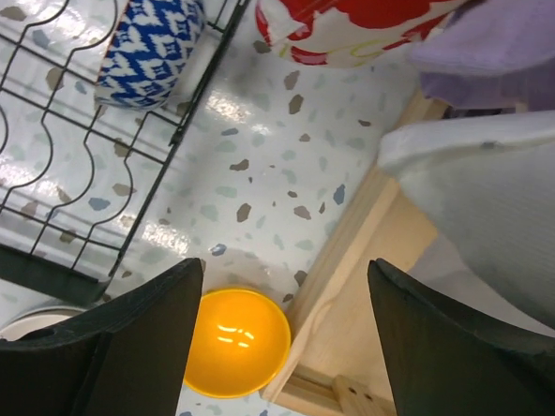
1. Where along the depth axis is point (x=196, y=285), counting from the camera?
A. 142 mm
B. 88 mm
A. 142 mm
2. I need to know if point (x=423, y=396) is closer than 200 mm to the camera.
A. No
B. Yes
B. Yes
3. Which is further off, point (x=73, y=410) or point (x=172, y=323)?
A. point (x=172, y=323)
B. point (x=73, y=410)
A. point (x=172, y=323)
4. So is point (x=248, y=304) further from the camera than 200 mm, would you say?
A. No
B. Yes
B. Yes
